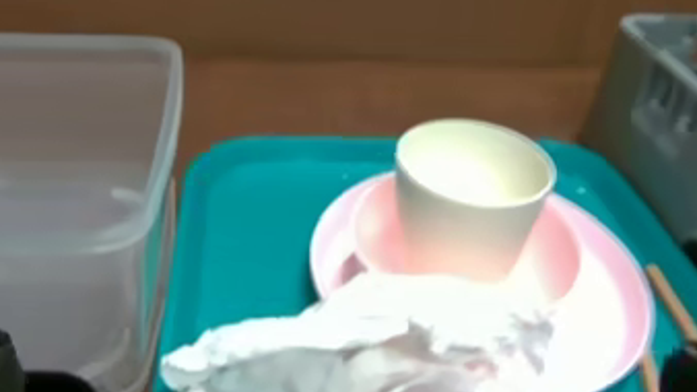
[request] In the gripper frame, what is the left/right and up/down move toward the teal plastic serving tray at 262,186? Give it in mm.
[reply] 56 millimeters to the left, 163 millimeters down
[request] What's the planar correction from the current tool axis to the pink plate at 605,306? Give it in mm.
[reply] 143 millimeters to the right, 176 millimeters down
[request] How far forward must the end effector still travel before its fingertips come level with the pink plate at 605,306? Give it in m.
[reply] about 0.216 meters
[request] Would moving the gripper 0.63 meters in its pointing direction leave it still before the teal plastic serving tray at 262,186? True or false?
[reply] false
